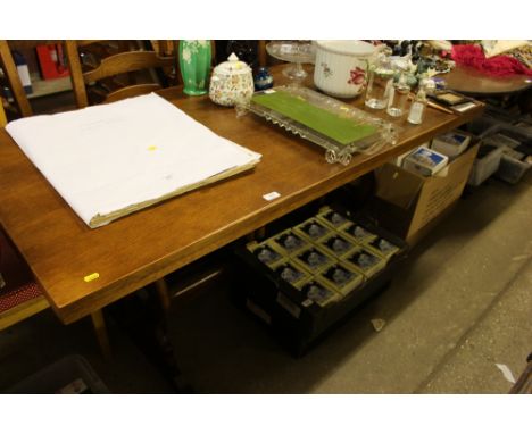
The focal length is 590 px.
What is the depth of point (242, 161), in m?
1.38
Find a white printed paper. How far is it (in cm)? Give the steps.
Pixel: (126, 155)
Edge pixels: (17, 143), (258, 157)
Size in the image = √((258 − 17)² + (157 − 143)²) = 241 px
Real size ≈ 56.3 cm
Distance = focal length × real size ÷ size in the image = 590 × 56.3 ÷ 241 = 137.8 cm
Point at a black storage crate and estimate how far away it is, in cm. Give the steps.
Pixel: (293, 299)
Edge pixels: (246, 308), (402, 260)
Size in the image = √((402 − 246)² + (308 − 260)²) = 163 px
Real size ≈ 52.1 cm
Distance = focal length × real size ÷ size in the image = 590 × 52.1 ÷ 163 = 188.6 cm
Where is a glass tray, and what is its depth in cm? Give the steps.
Pixel: (323, 132)
Edge pixels: (251, 99), (395, 143)
Size in the image = √((395 − 251)² + (143 − 99)²) = 151 px
Real size ≈ 39.0 cm
Distance = focal length × real size ÷ size in the image = 590 × 39.0 ÷ 151 = 152.4 cm
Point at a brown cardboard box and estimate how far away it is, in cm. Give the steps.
Pixel: (418, 195)
Edge pixels: (377, 218), (478, 149)
Size in the image = √((478 − 377)² + (218 − 149)²) = 122 px
Real size ≈ 46.7 cm
Distance = focal length × real size ÷ size in the image = 590 × 46.7 ÷ 122 = 225.8 cm
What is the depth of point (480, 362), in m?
1.95
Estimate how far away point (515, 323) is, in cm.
210.0
